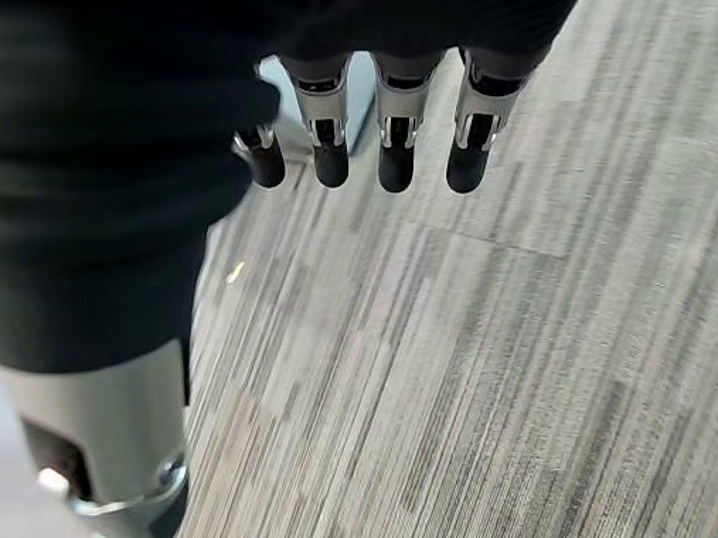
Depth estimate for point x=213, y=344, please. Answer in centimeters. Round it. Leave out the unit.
105
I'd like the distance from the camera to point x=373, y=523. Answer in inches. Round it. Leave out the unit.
27
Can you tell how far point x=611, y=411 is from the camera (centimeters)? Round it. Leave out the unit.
51
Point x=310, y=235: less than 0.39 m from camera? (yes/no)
no
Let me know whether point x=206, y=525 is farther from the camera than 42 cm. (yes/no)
yes
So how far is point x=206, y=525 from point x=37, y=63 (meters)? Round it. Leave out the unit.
1.11
